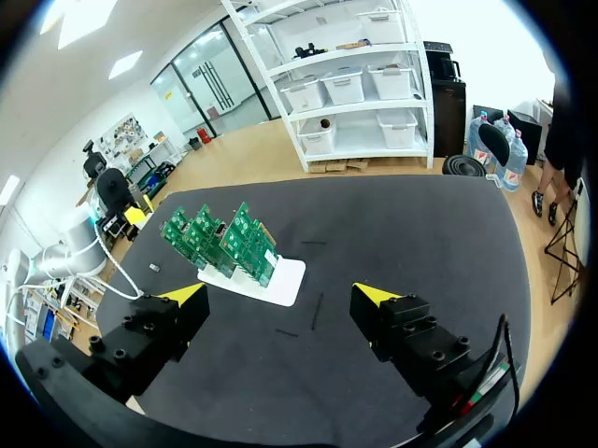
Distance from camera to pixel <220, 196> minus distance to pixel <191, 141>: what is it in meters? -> Approx. -3.36 meters.
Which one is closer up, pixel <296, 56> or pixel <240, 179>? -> Pixel <296, 56>.
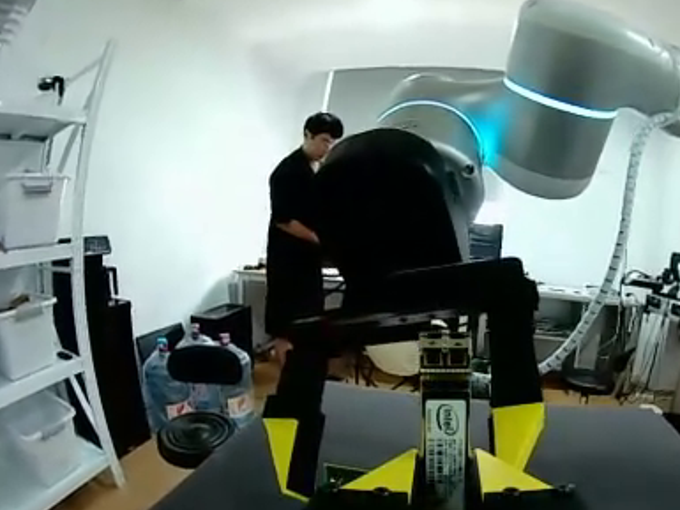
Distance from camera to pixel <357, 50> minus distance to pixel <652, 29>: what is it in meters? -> Approx. 1.41 meters.
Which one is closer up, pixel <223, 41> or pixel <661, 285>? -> Pixel <661, 285>.
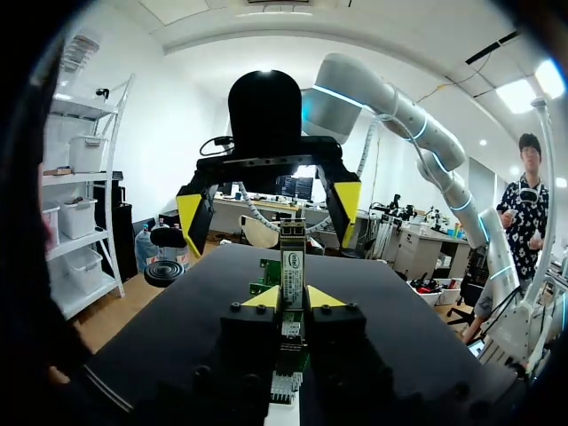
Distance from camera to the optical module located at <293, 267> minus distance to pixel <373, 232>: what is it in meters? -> Approx. -2.49 meters.
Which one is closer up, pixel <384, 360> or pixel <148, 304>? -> Pixel <384, 360>.
